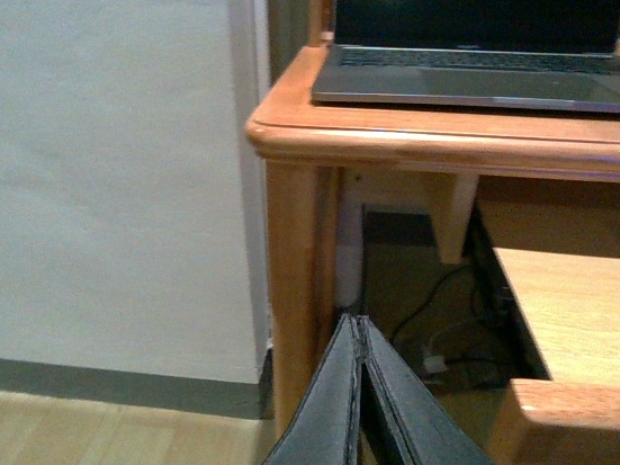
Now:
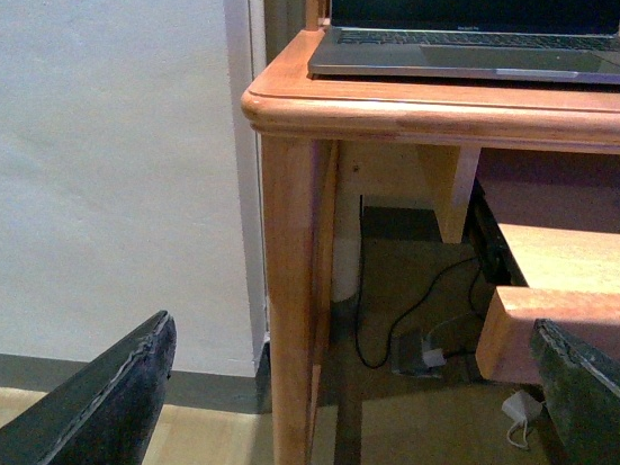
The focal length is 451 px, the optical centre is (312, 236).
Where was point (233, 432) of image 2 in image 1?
[236, 438]
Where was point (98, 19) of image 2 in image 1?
[105, 35]
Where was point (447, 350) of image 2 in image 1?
[448, 357]
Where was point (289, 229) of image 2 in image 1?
[292, 249]
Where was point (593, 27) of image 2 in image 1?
[592, 45]
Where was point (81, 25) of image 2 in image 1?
[88, 41]
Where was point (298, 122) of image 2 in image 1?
[301, 150]
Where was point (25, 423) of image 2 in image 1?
on the gripper
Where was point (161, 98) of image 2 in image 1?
[166, 112]
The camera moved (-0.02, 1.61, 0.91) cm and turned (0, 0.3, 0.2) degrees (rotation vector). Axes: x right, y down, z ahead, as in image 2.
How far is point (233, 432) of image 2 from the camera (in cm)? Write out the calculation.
Same point in image 1: (236, 438)
Lens distortion: small
Corrected for the turn = (236, 438) rotated by (0, -0.3, -0.2) degrees = (234, 438)
Shift in y = 438 - 432 = 6 px, too small to triangulate
Estimated depth ≈ 92.1 cm
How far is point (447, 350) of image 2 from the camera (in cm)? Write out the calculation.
Same point in image 1: (448, 357)
Lens distortion: small
Corrected for the turn = (448, 357) rotated by (0, -0.3, -0.2) degrees = (446, 356)
Shift in y = 356 - 350 = 6 px, too small to triangulate
Estimated depth ≈ 112.7 cm
